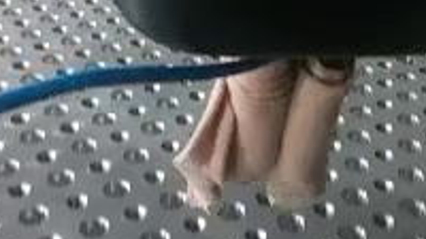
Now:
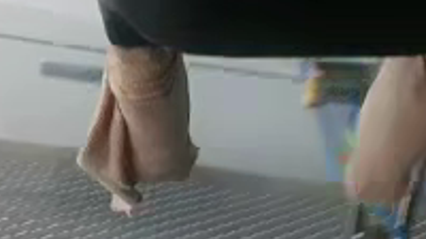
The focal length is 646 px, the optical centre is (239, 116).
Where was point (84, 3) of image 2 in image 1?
out of view
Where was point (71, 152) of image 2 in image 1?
out of view
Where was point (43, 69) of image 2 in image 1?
out of view
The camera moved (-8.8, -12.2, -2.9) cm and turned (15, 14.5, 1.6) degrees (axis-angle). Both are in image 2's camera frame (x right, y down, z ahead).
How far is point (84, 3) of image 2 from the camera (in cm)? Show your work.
Match in image 1: out of view, so can't triangulate
Estimated depth: about 134.2 cm
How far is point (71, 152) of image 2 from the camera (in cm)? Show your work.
Match in image 1: out of view, so can't triangulate
Estimated depth: about 70.7 cm
